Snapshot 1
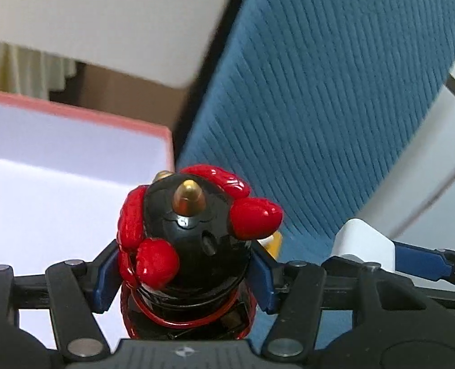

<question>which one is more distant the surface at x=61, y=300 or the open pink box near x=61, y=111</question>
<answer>the open pink box near x=61, y=111</answer>
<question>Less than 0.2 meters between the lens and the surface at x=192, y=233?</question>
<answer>yes</answer>
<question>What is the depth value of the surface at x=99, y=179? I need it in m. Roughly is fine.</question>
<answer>approximately 0.49 meters</answer>
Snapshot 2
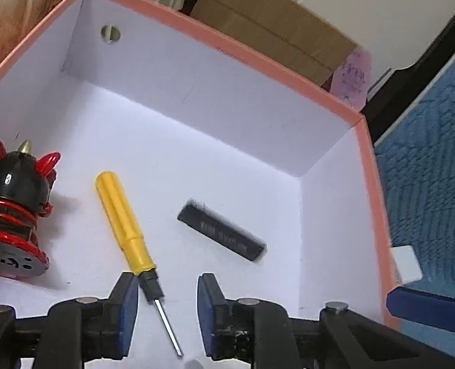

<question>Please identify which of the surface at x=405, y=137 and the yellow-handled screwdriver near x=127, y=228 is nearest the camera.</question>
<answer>the yellow-handled screwdriver near x=127, y=228</answer>
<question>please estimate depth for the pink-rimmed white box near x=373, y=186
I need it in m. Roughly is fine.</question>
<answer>approximately 0.35 meters</answer>
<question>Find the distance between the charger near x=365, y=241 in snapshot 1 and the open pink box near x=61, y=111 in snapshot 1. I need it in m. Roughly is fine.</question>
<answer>approximately 0.39 meters</answer>
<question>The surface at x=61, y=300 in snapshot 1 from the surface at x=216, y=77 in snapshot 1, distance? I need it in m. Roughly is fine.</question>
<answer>approximately 0.34 meters</answer>
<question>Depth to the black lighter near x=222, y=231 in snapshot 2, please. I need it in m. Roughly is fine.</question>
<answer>approximately 0.38 meters</answer>
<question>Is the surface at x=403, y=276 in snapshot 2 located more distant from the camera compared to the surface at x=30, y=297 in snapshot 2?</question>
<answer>yes</answer>
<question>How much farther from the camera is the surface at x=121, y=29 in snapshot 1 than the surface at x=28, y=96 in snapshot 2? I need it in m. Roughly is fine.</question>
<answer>0.05 meters</answer>
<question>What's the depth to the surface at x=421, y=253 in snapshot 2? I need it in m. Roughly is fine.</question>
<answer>approximately 0.52 meters</answer>
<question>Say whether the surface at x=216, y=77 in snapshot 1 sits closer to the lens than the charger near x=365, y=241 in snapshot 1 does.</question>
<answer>no</answer>
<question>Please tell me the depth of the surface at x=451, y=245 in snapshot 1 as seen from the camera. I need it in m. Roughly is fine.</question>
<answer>approximately 0.52 meters</answer>
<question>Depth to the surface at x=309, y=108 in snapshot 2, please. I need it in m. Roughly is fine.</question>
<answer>approximately 0.41 meters</answer>
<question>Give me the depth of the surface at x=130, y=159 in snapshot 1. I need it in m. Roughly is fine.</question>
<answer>approximately 0.47 meters</answer>
